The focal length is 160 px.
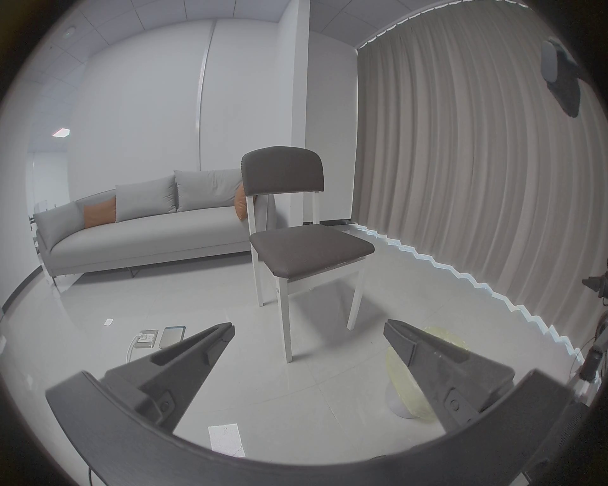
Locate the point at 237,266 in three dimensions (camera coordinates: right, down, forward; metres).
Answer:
(-0.537, 0.180, 1.259)

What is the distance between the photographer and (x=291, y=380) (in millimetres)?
499

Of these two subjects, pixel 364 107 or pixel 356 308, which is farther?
pixel 364 107

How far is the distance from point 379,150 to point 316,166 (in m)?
1.557

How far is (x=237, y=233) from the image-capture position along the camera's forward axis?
113.2cm

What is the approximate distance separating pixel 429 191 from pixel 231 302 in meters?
1.903

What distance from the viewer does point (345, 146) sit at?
2.047m

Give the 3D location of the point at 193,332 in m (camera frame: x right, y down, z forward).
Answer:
(-0.541, 0.430, 0.651)

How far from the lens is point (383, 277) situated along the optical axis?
3.791 ft

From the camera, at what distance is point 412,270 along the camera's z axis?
1.244m

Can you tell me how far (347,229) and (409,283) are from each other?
4.360 ft

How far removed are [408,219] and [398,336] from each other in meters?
1.867

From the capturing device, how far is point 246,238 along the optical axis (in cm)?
117.8

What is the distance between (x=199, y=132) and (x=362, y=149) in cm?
205.6

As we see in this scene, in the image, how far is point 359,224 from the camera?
232.7 centimetres

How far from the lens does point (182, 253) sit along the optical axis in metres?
1.047

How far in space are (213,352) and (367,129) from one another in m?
2.553

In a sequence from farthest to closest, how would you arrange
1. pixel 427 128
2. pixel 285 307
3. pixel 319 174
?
pixel 427 128, pixel 319 174, pixel 285 307

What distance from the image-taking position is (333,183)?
217.3 cm

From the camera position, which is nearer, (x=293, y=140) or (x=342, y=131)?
(x=293, y=140)

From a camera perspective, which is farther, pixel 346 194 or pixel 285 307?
pixel 346 194

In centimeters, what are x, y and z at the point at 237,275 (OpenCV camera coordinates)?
(-48.9, 22.5, 114.7)

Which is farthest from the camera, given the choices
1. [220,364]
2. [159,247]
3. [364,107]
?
[364,107]
